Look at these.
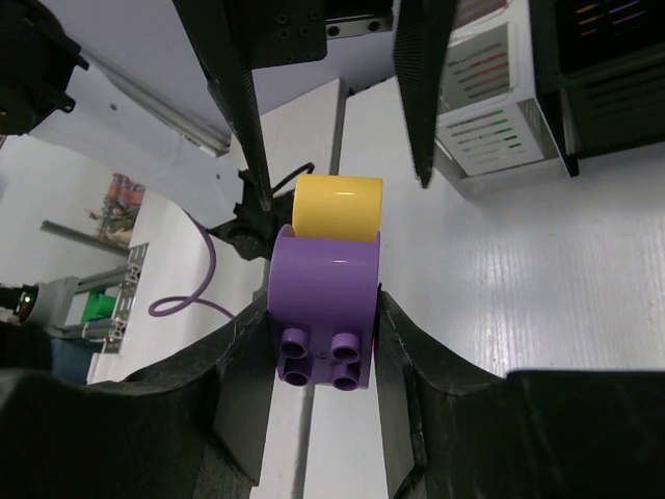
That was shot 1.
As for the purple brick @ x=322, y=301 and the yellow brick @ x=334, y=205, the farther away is the yellow brick.
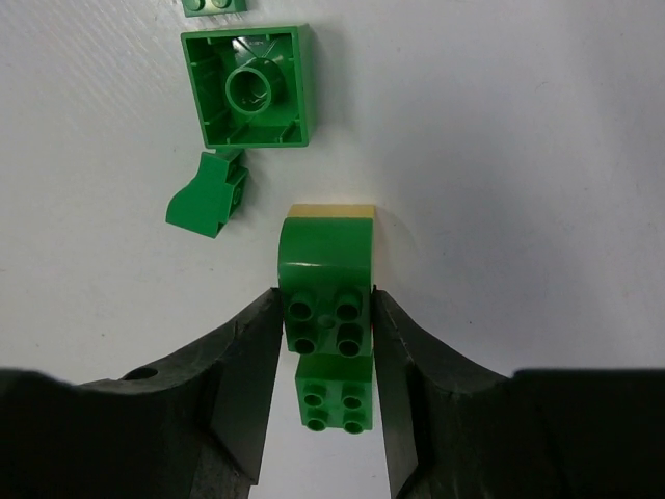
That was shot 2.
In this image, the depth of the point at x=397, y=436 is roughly 0.08 meters.
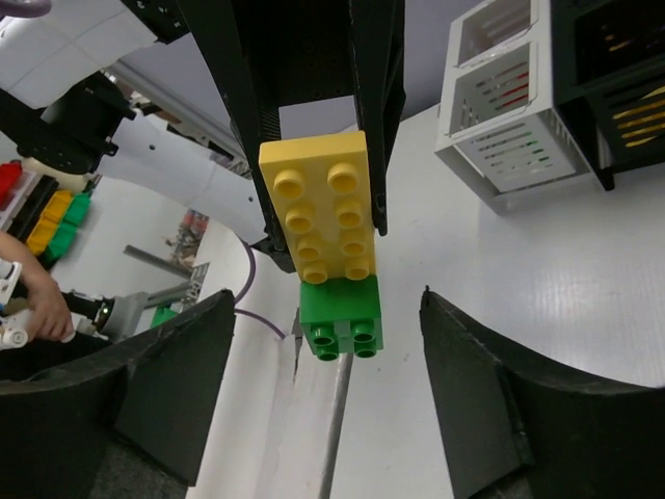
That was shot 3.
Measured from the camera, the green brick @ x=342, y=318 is 0.15 meters away.
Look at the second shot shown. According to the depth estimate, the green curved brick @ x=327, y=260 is 0.14 meters from the camera.
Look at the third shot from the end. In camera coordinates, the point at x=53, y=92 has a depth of 0.30 meters.
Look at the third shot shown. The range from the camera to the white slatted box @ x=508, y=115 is 0.34 meters.
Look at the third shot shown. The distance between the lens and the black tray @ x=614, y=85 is 0.28 meters.
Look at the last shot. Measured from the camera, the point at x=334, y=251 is 0.15 meters away.
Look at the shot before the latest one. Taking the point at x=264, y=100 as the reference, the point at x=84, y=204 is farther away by 0.04 meters.
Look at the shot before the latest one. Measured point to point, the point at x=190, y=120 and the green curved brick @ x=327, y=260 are 0.07 meters apart.
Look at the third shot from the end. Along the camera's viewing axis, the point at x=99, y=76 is 0.34 meters out.
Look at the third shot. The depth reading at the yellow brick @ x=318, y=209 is 0.13 meters.
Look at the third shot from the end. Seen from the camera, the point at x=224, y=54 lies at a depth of 0.14 meters.
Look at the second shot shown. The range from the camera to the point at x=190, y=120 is 0.14 meters.
